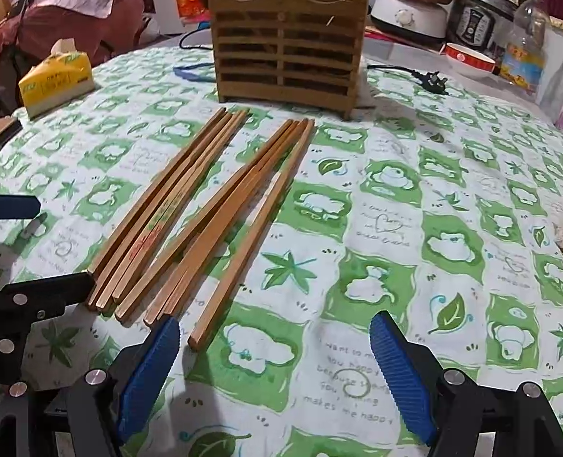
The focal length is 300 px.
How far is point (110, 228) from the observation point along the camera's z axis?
0.17 meters

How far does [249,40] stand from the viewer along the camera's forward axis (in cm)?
23.7

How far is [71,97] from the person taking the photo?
1.083 ft

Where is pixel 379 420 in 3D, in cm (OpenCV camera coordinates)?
(4.1, 7.8, 9.8)

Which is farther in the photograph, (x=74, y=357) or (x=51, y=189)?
(x=51, y=189)

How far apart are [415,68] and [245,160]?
0.47m

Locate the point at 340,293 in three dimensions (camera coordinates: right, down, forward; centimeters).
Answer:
(2.9, 3.2, 14.0)

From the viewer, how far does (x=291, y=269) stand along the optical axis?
0.491 feet

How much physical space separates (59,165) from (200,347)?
0.23 metres

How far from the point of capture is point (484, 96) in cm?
37.4

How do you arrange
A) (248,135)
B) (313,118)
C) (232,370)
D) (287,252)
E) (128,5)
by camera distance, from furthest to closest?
(128,5)
(313,118)
(248,135)
(287,252)
(232,370)

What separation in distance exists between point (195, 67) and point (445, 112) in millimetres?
348

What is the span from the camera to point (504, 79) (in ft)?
1.61

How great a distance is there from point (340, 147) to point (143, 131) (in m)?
0.18

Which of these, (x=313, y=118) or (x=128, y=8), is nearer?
(x=313, y=118)

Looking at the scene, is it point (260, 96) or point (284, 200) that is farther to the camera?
point (260, 96)

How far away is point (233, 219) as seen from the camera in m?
0.17

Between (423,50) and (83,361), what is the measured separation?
2.842ft

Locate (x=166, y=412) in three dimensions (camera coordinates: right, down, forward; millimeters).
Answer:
(-47, 75, 98)

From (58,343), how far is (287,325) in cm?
11.8

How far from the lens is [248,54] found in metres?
0.25

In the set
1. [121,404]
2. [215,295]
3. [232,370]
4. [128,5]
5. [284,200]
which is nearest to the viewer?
[121,404]

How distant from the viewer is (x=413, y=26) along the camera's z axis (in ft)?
1.96
